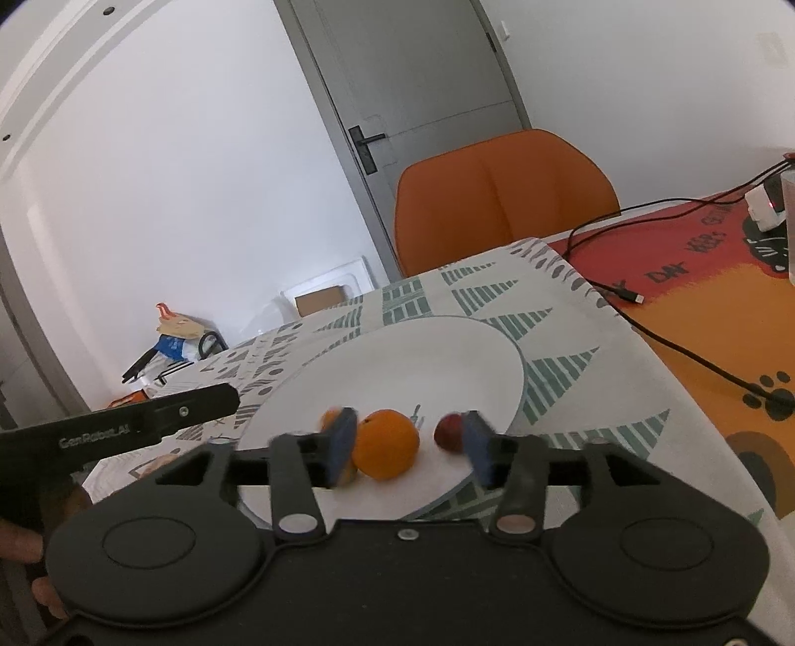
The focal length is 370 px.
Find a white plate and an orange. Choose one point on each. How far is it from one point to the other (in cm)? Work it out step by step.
White plate: at (426, 368), depth: about 28.9 cm
Orange: at (387, 438), depth: about 20.5 cm
Difference across the image: about 4.1 cm
Depth difference = 28.9 - 20.5 = 8.4 cm
Total distance = sqrt(difference across the image^2 + depth difference^2) = sqrt(4.1^2 + 8.4^2) = 9.3 cm
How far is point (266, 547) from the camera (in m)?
0.050
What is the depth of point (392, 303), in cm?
47.4
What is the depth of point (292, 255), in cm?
173.4
